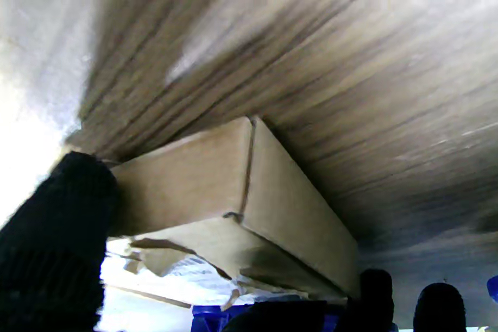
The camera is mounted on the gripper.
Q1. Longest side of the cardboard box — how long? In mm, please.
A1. 82 mm

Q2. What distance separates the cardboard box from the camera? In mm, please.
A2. 67 mm

